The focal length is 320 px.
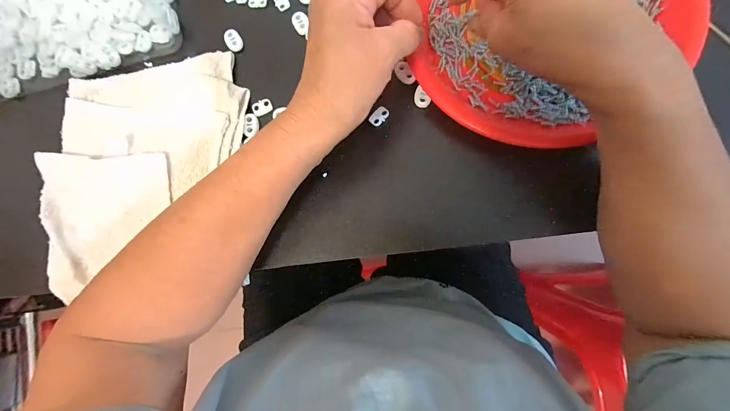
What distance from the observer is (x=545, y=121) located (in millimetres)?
263

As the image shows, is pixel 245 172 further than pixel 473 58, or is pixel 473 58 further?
pixel 473 58

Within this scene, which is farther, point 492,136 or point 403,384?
point 492,136

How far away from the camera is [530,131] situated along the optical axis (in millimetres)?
259

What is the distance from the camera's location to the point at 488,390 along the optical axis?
0.721 ft

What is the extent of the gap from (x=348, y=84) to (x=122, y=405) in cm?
24.3

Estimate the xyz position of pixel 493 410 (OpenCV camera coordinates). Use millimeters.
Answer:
(82, 131, 205)

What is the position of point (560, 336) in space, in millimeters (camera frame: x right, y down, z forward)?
(382, 256, 629)

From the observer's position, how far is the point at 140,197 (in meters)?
0.292

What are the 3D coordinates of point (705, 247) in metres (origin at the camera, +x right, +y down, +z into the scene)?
(0.217, 0.027, 0.205)

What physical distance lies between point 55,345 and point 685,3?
0.525m

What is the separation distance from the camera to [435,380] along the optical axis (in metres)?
0.229

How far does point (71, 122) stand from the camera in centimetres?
30.9

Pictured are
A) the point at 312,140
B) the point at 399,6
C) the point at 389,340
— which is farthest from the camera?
the point at 389,340

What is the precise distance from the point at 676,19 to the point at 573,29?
0.166m

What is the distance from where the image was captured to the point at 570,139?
248 millimetres

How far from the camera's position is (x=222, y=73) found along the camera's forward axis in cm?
30.8

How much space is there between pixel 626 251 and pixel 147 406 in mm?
343

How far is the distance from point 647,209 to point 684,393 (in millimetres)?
113

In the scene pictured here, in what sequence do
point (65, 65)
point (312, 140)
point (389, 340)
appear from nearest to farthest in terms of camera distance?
point (312, 140), point (389, 340), point (65, 65)

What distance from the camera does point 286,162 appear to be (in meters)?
0.219

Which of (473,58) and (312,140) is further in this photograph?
(473,58)

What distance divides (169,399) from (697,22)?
48.7 centimetres
